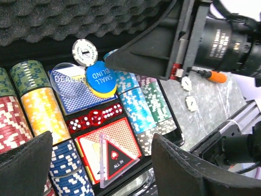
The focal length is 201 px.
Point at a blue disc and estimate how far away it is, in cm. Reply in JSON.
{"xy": [101, 78], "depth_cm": 29.4}
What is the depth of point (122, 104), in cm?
32.1
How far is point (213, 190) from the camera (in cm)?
6.2
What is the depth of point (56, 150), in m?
0.226
